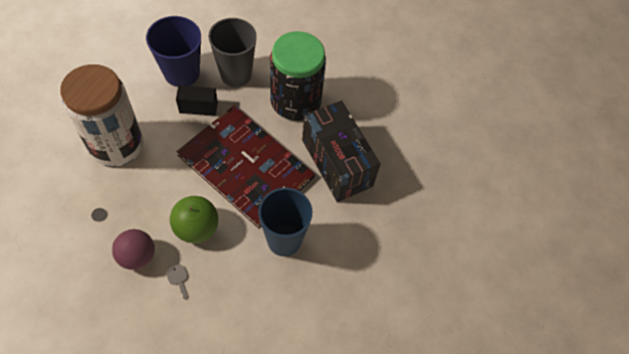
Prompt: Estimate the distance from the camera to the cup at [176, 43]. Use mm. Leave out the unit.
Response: 1014

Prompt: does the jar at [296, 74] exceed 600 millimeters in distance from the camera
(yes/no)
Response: Yes

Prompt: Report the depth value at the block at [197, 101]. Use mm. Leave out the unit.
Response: 961

